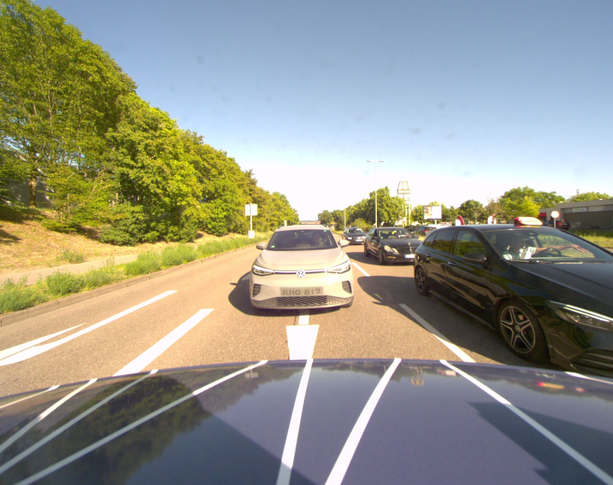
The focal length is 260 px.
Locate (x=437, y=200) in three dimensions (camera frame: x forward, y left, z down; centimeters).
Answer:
(6763, -3476, -1112)

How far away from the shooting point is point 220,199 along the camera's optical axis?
2910 cm

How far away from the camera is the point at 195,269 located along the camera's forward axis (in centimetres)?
1151

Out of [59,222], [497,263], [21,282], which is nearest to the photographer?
[497,263]

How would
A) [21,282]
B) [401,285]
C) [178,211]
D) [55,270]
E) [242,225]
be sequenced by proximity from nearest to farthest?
[401,285] → [21,282] → [55,270] → [178,211] → [242,225]

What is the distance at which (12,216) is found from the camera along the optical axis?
12954 millimetres

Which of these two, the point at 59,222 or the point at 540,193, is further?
the point at 540,193

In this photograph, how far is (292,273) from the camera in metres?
4.33

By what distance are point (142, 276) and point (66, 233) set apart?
28.4ft

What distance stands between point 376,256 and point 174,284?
7687mm

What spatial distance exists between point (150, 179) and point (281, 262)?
12.7 m

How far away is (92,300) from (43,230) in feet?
32.3

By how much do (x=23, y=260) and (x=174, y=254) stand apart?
5.11 m

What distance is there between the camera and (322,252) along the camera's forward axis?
5.28 meters

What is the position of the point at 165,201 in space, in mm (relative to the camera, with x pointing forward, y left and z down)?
(14938, 8084, -2406)

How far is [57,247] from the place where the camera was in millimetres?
11952

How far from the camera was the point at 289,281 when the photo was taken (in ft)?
13.6

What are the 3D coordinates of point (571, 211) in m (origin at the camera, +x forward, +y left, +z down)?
(40.73, -42.52, -5.05)

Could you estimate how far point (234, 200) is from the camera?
97.8ft

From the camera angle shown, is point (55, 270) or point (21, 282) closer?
point (21, 282)

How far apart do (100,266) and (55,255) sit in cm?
211

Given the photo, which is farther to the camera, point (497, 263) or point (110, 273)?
point (110, 273)

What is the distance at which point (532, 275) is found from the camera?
3187 millimetres
